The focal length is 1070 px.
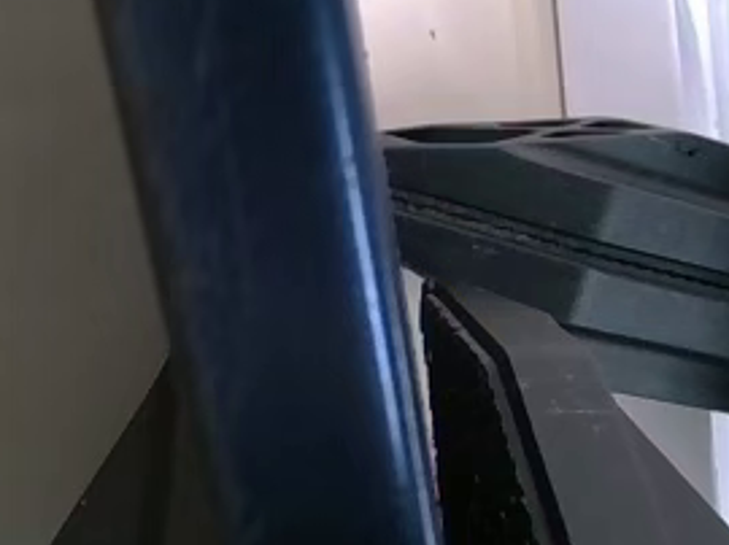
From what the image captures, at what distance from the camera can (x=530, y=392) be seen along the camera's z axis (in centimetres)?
7.3

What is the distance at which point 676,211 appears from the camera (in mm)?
119

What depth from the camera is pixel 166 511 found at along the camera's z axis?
0.067m

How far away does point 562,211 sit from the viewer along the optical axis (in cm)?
11.3

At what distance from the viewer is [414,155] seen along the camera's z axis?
4.16 inches

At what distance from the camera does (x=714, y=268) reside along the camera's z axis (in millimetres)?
124

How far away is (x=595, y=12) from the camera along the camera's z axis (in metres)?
0.264

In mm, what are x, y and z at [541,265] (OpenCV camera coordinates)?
(18, -1, 114)

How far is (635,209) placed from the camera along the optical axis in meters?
0.116

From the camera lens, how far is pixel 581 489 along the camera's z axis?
67 millimetres

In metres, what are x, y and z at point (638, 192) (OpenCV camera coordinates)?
(0.029, -0.009, 0.115)

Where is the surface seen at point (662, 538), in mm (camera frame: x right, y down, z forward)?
(18, 16, 66)
